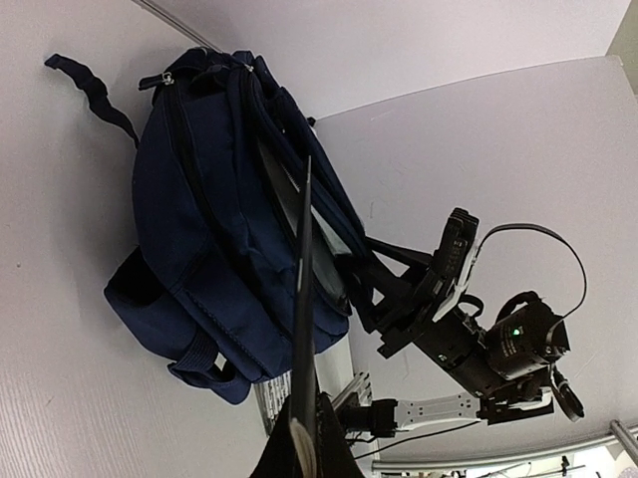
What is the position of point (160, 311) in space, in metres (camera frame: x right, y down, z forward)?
(-0.106, 0.055, 0.220)

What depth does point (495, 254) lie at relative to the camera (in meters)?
0.77

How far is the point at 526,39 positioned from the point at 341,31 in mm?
471

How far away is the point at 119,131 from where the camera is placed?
333 millimetres

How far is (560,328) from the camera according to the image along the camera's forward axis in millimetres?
228

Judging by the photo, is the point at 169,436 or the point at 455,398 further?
the point at 455,398

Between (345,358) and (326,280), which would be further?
(345,358)

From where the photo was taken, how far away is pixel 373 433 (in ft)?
2.10

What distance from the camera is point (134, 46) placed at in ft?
1.19

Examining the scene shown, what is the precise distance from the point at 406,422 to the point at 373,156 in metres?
0.68

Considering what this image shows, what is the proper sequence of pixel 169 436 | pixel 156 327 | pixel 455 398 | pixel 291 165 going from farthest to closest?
pixel 455 398 → pixel 169 436 → pixel 291 165 → pixel 156 327

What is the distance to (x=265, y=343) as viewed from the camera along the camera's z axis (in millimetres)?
289

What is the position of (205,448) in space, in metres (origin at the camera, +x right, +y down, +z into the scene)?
(-0.130, 0.268, 0.350)

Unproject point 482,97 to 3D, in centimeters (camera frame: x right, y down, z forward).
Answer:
(47.3, -37.2, 79.9)

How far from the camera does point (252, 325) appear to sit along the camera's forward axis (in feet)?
0.89

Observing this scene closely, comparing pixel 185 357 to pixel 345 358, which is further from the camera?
pixel 345 358

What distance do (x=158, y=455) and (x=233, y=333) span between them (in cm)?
19.3

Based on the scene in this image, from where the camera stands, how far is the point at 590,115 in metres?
0.67

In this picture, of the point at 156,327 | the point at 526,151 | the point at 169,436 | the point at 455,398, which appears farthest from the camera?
the point at 526,151

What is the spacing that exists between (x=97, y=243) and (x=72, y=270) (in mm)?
40

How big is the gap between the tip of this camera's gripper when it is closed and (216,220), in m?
0.18

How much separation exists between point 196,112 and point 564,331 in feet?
1.20

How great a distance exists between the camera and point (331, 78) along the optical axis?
0.77 m

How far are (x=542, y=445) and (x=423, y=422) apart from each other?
47.4 centimetres

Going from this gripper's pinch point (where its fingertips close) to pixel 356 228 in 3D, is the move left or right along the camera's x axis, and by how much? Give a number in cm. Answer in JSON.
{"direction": "right", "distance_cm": 4.4}

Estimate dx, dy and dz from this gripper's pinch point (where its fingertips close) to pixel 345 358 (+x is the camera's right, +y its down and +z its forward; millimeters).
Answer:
(89, 270, 736)

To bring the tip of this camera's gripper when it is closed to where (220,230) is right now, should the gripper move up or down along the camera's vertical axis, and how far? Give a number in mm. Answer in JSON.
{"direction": "up", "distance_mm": 54}
